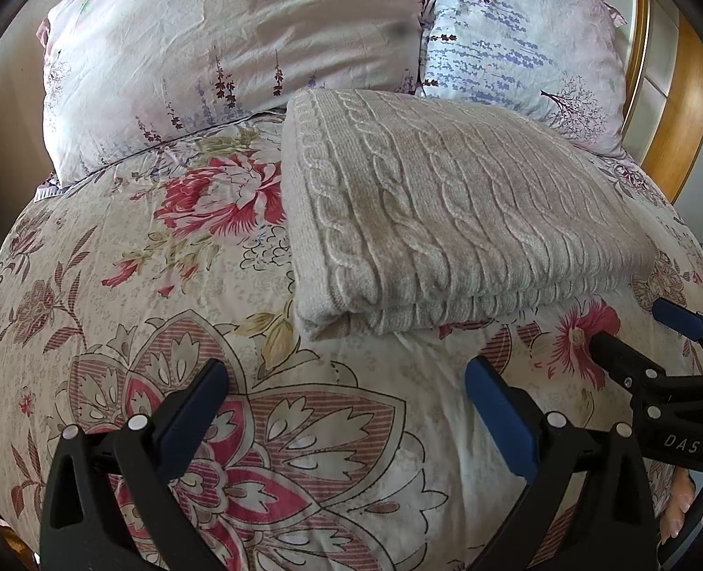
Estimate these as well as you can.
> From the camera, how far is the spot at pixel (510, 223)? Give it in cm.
11.4 cm, roughly.
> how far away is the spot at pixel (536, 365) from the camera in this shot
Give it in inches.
Estimated at 4.4 in.
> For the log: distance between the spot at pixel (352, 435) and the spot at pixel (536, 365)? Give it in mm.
It's about 91 mm.
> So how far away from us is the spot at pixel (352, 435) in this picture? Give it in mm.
Roughly 96 mm from the viewpoint.
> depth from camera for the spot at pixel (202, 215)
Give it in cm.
Approximately 17.3 cm.
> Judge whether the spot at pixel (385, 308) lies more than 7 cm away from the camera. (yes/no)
yes
